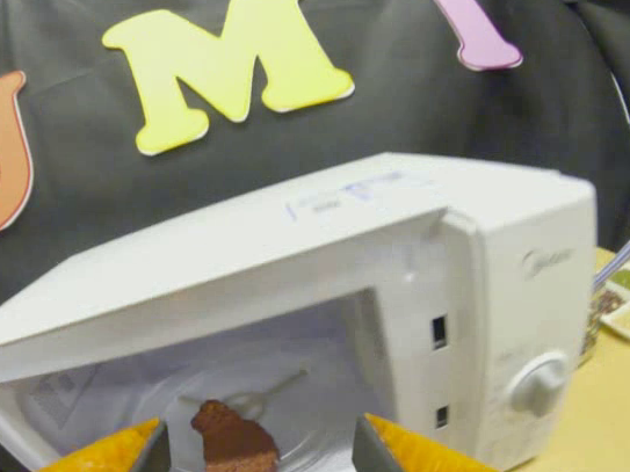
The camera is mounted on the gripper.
Query: Under 560 mm from the camera, the spot at pixel [163, 396]? (yes/no)
Result: yes
Query: Verify: the spot at pixel [378, 245] has smaller depth from the camera than the spot at pixel [73, 413]. (yes/no)
Result: yes
Query: Say which is nearer to the lens: the spot at pixel [137, 161] or the spot at pixel [473, 74].
Result: the spot at pixel [137, 161]
Query: Between the spot at pixel [163, 396] and the spot at pixel [40, 160], how far is it? Report lengths in millimetres. A rough figure will do.
Result: approx. 440 mm
Query: How far is the spot at pixel [40, 160] from me, looking through this camera? Report lengths in millimetres. A rough figure will do.
Result: approx. 445 mm
